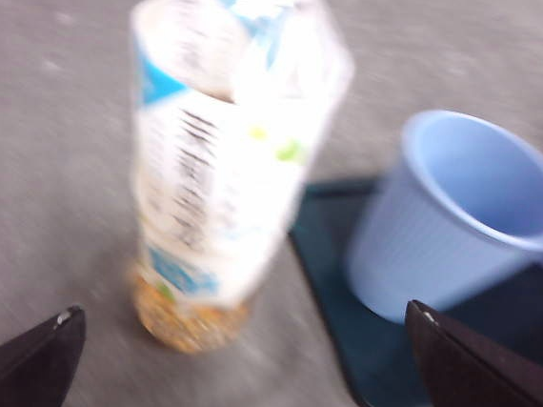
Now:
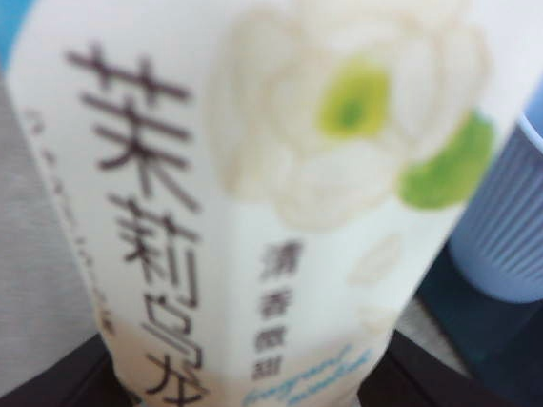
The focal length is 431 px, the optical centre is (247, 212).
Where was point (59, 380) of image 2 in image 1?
on the gripper
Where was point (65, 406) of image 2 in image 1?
on the gripper
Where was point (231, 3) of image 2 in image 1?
out of view
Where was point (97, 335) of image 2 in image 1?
on the gripper
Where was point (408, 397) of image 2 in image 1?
on the gripper
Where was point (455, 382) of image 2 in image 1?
on the gripper
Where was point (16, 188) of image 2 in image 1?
out of view
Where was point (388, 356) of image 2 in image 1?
on the gripper
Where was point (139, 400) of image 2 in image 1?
on the gripper
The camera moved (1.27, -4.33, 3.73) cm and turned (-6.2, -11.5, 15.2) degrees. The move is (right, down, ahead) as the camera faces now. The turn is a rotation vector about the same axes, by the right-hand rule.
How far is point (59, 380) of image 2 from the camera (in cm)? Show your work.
Match in image 1: it moves with the camera, so can't triangulate
Depth ≈ 8.2 cm
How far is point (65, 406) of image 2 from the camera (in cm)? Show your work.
Match in image 1: it moves with the camera, so can't triangulate
Depth ≈ 7.6 cm
